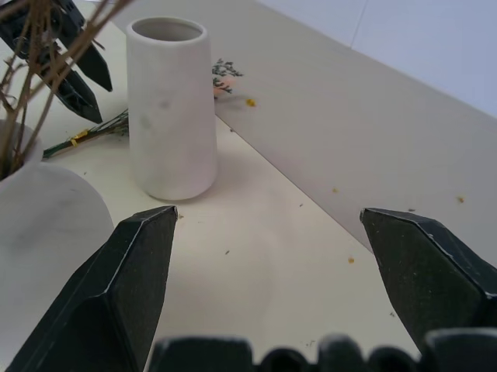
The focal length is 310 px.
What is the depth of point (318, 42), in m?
0.695
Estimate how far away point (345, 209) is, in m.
0.318
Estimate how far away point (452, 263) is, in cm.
6.4
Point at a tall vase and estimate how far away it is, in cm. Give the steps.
Pixel: (173, 146)
Endpoints: (167, 18), (175, 199)
Size in the image = √((175 − 167)² + (199 − 18)²) = 181 px
True size ≈ 14.7 cm
Distance from the camera = focal length × true size ÷ size in the image = 310 × 14.7 ÷ 181 = 25.2 cm
